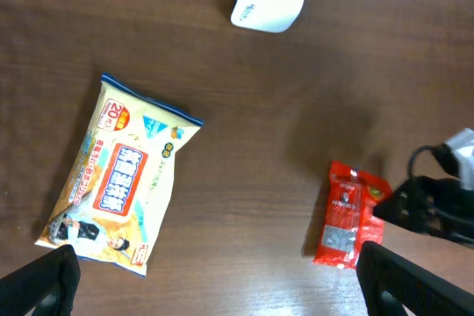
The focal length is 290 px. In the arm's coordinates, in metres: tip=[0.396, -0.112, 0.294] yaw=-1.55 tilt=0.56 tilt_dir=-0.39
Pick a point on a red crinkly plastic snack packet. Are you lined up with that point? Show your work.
Red crinkly plastic snack packet: at (353, 226)
Spot straight below the gripper: (165, 195)
Offset right in the image ≈ 0.285 m
Offset up in the image ≈ -0.052 m
Image right, in the arm's axes = (cos(yaw), sin(yaw)) = (cos(-1.55), sin(-1.55)) = (0.021, -1.000)
Image up, in the arm's axes = (-sin(yaw), cos(yaw)) = (1.000, 0.021)
Move = offset right × image right + offset up × image up = 0.285 × (0.021, -1.000) + (-0.052) × (1.000, 0.021) = (-0.046, -0.286) m
Goal = tip + move = (0.396, -0.112) + (-0.046, -0.286) = (0.350, -0.398) m
Distance to move = √((-0.046)² + (-0.286)²) = 0.290 m
Lined up (within 0.02 m)? 0.290 ≥ 0.02, so no
